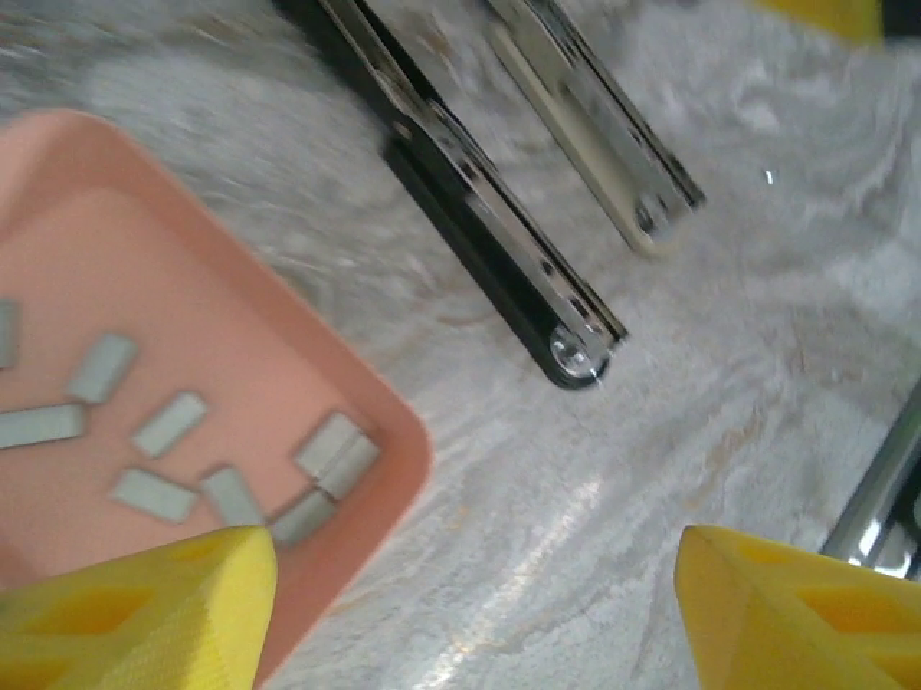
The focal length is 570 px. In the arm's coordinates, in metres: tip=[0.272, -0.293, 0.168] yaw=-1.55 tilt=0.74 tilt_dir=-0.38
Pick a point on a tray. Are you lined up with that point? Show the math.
Tray: at (110, 247)
Where the gripper would land if lowered straight down: (356, 509)
Error right in the picture ≈ -0.100 m
Error up in the picture ≈ 0.100 m
Picture right, in the arm's axes = (cos(yaw), sin(yaw)) = (cos(-1.55), sin(-1.55)) = (0.021, -1.000)
Picture up, in the arm's axes = (-sin(yaw), cos(yaw)) = (1.000, 0.021)
Move = error right × picture right + error up × picture up = -0.100 × (0.021, -1.000) + 0.100 × (1.000, 0.021) = (0.098, 0.102) m
New position = tip + move = (0.272, -0.293) + (0.098, 0.102) = (0.370, -0.191) m
Length of the move = √(0.098² + 0.102²) = 0.141 m
Lined up (within 0.02 m)? 0.141 ≥ 0.02, so no
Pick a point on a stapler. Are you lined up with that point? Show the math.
Stapler: at (641, 186)
Where the gripper would land if lowered straight down: (356, 509)
Error right in the picture ≈ 0.138 m
Error up in the picture ≈ 0.161 m
Picture right, in the arm's axes = (cos(yaw), sin(yaw)) = (cos(-1.55), sin(-1.55)) = (0.021, -1.000)
Picture up, in the arm's axes = (-sin(yaw), cos(yaw)) = (1.000, 0.021)
Move = error right × picture right + error up × picture up = 0.138 × (0.021, -1.000) + 0.161 × (1.000, 0.021) = (0.164, -0.135) m
New position = tip + move = (0.272, -0.293) + (0.164, -0.135) = (0.436, -0.428) m
Length of the move = √(0.164² + (-0.135)²) = 0.212 m
Lined up (within 0.02 m)? 0.212 ≥ 0.02, so no
